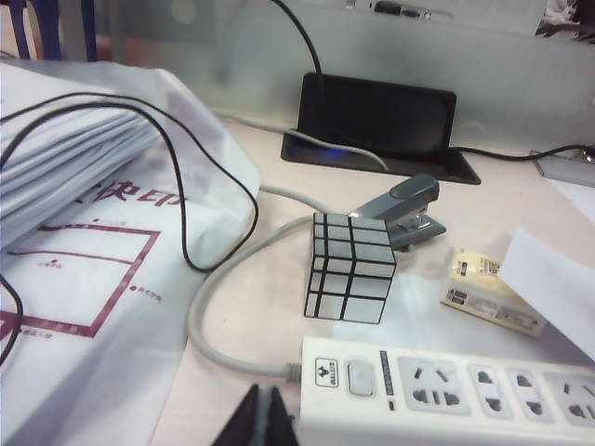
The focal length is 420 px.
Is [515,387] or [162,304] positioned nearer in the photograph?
[515,387]

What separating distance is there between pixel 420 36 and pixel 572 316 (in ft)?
1.46

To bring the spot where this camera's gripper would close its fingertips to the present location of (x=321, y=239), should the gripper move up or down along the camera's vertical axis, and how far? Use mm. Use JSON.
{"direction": "up", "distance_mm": 27}

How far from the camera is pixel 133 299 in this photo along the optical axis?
0.868ft

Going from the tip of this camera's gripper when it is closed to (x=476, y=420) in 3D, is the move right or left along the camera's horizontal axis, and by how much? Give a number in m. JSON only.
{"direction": "right", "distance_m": 0.098}

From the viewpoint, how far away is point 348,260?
0.935 ft

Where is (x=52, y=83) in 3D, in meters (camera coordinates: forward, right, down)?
(0.407, -0.243, -0.135)

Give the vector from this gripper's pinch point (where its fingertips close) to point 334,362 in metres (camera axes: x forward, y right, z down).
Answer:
(0.143, 0.025, 0.040)

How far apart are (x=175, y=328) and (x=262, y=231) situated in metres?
0.14

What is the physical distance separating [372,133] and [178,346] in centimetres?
44.0

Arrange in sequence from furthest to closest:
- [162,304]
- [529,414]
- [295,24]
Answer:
[295,24]
[162,304]
[529,414]

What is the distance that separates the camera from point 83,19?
496 millimetres

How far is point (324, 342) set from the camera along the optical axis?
250mm

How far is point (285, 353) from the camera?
28.3cm

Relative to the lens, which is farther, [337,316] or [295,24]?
[295,24]

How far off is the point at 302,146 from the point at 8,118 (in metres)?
0.34

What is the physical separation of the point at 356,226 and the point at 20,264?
23.1 cm

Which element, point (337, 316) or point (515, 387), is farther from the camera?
point (337, 316)

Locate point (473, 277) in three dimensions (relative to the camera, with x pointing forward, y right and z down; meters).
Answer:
(0.332, 0.132, 0.042)

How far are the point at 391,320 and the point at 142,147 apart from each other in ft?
0.90

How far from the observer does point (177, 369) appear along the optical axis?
0.858ft

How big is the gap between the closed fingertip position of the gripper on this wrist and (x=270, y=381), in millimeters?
179

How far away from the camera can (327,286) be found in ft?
0.97

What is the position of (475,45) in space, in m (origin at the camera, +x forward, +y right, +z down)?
(0.597, 0.239, -0.252)

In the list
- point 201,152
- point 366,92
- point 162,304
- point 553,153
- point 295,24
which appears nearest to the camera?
point 162,304

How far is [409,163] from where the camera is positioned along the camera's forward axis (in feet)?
1.93

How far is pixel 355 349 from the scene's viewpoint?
248 mm
